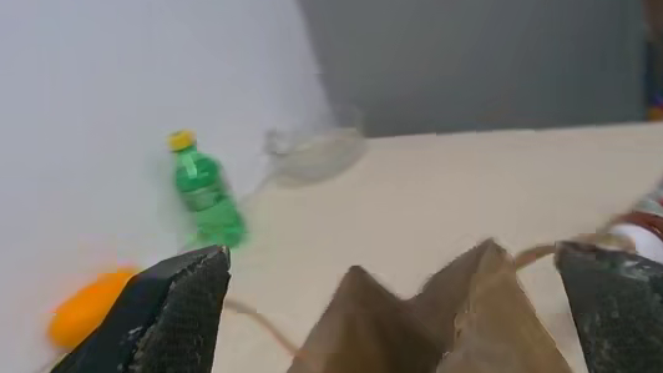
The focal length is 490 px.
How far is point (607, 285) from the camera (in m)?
0.085
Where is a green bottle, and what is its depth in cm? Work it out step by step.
Location: (202, 188)
Endpoints: (182, 197), (224, 182)
Apparent span = sqrt((224 - 182)^2 + (197 - 182)^2) = 45 px
Actual span ≈ 5.3 cm
Distance from the camera = focal length * actual span / apparent span = 490 * 5.3 / 45 = 57.7 cm
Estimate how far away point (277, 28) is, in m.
0.829
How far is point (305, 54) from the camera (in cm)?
89.1
